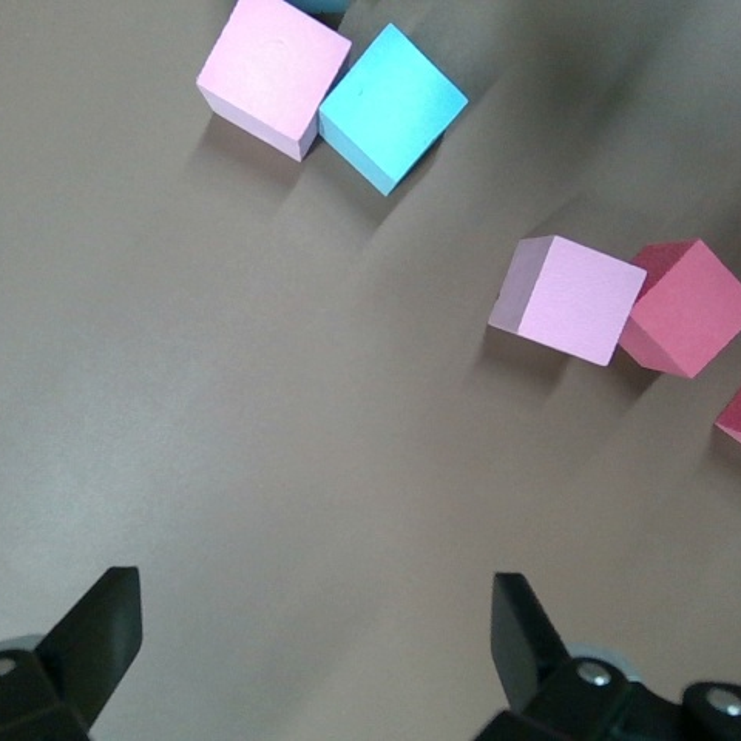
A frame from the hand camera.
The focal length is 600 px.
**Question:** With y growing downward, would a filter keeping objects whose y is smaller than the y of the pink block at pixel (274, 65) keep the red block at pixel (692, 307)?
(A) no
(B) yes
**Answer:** A

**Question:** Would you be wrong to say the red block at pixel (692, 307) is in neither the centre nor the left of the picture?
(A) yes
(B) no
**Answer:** B

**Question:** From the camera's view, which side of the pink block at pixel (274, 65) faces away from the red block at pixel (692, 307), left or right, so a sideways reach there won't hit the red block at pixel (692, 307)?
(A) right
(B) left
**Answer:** B

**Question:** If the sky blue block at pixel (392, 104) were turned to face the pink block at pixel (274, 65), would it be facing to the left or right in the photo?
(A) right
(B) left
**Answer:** B

